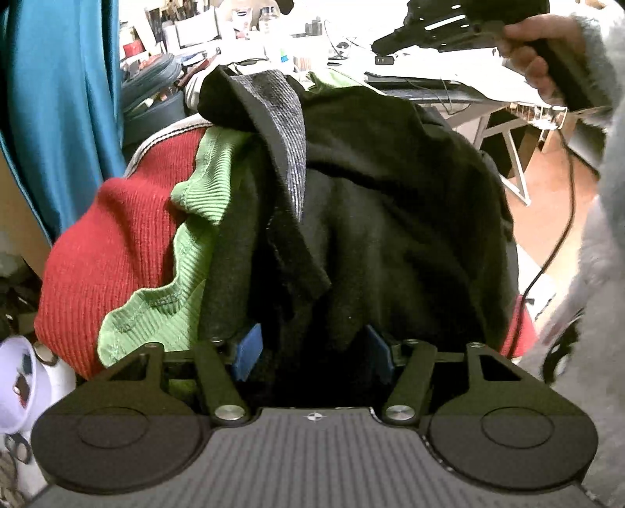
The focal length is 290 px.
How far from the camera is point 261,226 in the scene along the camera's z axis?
6.04 inches

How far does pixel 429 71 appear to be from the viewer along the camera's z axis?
0.655m

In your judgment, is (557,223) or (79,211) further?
(557,223)

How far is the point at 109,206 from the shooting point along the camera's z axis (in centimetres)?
19.7

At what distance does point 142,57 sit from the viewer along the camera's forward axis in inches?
20.64

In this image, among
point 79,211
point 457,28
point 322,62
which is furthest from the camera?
point 322,62

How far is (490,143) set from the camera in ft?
4.564

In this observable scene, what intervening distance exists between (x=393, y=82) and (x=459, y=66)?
1.235ft

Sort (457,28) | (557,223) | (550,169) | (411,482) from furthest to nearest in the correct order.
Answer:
(550,169) → (557,223) → (457,28) → (411,482)

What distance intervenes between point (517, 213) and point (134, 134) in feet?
5.227

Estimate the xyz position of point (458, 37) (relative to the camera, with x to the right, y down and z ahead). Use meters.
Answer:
(0.134, -0.207, 0.191)

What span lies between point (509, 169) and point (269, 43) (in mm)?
1426

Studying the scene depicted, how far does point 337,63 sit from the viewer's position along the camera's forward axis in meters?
0.723

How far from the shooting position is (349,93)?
23.2 centimetres

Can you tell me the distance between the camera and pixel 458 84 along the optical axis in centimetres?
68.3

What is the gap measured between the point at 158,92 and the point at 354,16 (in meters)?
0.815

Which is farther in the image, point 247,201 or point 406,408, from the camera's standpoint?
point 247,201

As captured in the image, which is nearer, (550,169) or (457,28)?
(457,28)

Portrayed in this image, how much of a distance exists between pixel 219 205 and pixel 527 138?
5.755ft

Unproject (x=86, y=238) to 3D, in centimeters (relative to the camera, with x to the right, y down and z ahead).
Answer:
(-17.9, -1.5, 17.8)

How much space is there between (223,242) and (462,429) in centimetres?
13.0

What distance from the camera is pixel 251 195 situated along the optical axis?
156 mm

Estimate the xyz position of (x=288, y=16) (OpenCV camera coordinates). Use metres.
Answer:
(-0.086, -0.757, 0.685)
